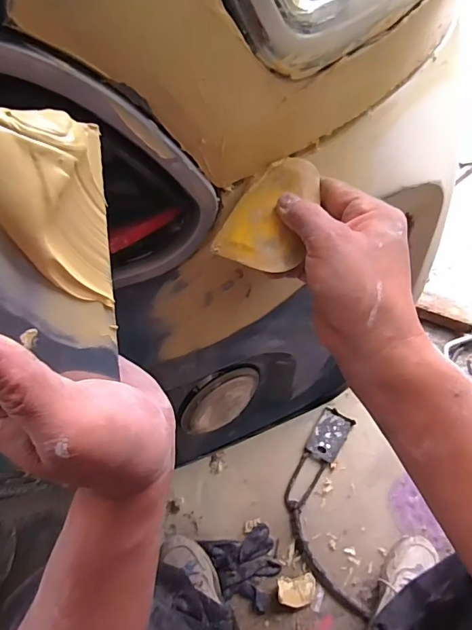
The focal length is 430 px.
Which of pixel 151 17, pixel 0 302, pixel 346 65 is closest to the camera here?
pixel 0 302

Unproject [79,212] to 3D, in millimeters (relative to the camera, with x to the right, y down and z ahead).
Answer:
(-77, -51, 215)

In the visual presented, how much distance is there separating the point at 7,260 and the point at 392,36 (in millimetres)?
333

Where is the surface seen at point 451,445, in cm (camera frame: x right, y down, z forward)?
(13.3, 8.0, 26.8)

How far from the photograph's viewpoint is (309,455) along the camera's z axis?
2.929ft

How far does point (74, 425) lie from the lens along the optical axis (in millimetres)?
194

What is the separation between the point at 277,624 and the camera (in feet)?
2.543

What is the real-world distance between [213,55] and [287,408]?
0.459 m

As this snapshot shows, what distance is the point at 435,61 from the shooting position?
41.7cm

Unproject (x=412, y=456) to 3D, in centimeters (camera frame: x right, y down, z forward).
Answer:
(11.7, 9.3, 28.7)

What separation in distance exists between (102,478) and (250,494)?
0.725 metres

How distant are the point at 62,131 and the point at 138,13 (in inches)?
3.32

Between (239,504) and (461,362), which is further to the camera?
(461,362)

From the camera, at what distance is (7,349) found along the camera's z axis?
0.604 ft

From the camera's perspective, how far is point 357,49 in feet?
1.066

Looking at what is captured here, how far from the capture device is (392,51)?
0.359m

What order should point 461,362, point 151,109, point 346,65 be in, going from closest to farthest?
point 151,109, point 346,65, point 461,362

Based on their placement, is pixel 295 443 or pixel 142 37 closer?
pixel 142 37

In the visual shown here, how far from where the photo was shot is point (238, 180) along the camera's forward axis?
0.354 metres

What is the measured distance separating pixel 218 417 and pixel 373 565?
0.543 meters

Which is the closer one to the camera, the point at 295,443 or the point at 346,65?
the point at 346,65

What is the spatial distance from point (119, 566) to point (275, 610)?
670mm

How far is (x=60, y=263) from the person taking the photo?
20.9cm
